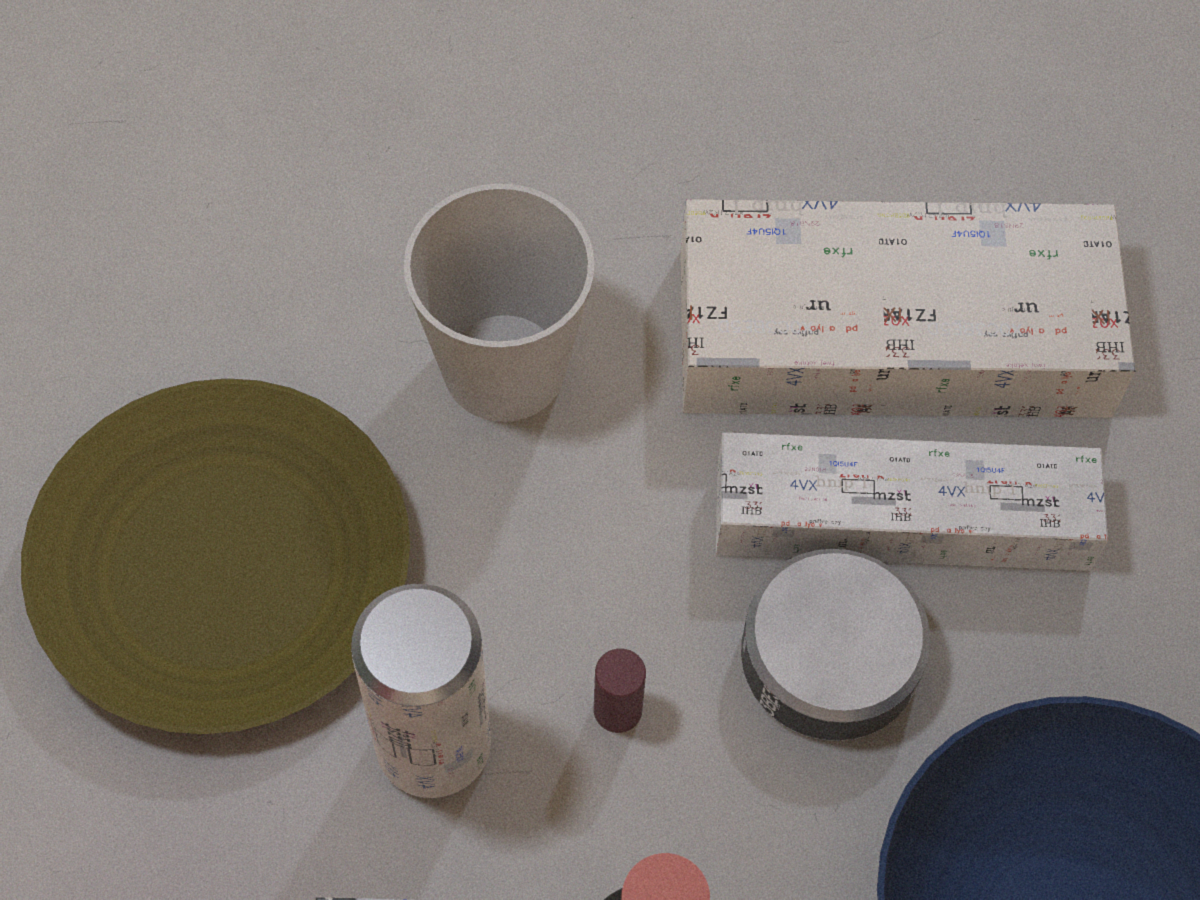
The 3D distance between the cup at (500,293) and the cylinder at (619,690) comes to 23 cm.
From the lens, the box at (903,309) is about 104 cm away.
In the real scene, the box at (903,309) and the surface at (754,372) are separated by 8 cm, point to point.
The distance from the camera to the surface at (754,372) is 103 cm.
From the lens, the cup at (500,293) is about 107 cm away.
